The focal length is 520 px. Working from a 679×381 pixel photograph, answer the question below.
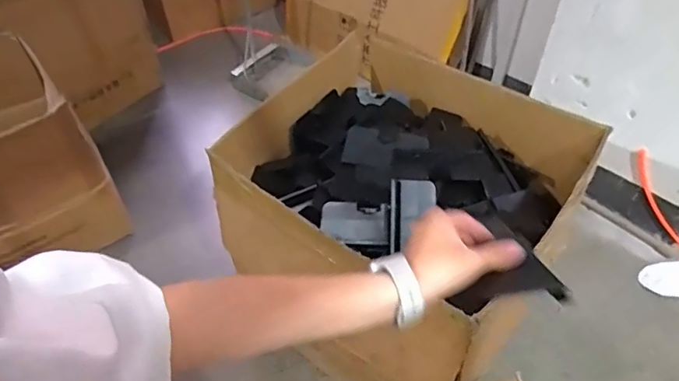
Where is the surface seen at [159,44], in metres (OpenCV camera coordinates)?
(-0.713, -0.576, 2.049)

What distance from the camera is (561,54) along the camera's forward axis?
1.347 m

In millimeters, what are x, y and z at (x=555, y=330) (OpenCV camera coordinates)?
(505, 328, 1214)

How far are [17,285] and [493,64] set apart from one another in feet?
5.396

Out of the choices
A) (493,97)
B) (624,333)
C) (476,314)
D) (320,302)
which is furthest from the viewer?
(624,333)

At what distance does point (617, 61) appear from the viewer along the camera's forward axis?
1291 millimetres

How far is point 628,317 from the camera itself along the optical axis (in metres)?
1.259

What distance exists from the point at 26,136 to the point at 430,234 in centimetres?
93.3

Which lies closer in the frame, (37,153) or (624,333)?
(37,153)

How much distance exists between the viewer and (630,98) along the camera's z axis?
129.7 centimetres

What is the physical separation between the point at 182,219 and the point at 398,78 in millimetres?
779

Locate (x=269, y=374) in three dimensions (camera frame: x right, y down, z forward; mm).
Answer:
(-154, 407, 1122)

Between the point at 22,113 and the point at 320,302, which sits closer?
the point at 320,302

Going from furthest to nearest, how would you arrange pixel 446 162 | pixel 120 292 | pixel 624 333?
pixel 624 333 > pixel 446 162 > pixel 120 292

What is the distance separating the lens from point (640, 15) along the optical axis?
47.33 inches

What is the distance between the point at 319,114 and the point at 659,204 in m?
0.930

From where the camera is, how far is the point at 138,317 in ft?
1.045

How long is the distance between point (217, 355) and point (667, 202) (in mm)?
1336

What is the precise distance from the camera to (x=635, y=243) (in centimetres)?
141.9

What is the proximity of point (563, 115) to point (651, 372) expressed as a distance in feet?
2.099

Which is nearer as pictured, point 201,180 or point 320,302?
point 320,302

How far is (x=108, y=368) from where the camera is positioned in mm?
242

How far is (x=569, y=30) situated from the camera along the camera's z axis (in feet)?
4.265
